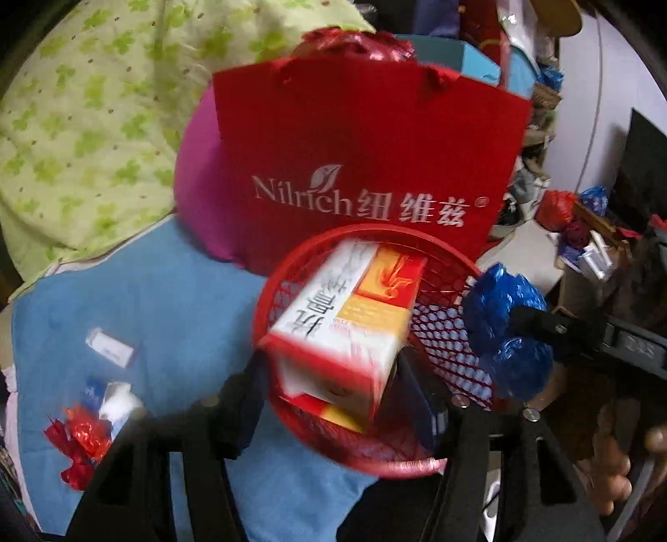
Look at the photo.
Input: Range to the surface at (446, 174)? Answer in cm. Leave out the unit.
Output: 21.9
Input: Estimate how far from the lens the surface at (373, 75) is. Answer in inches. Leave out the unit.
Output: 6.1
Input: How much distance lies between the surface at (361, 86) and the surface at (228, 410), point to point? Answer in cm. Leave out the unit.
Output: 23.4
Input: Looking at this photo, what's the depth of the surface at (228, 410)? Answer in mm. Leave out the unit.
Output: 72
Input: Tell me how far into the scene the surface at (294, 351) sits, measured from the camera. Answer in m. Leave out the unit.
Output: 0.115
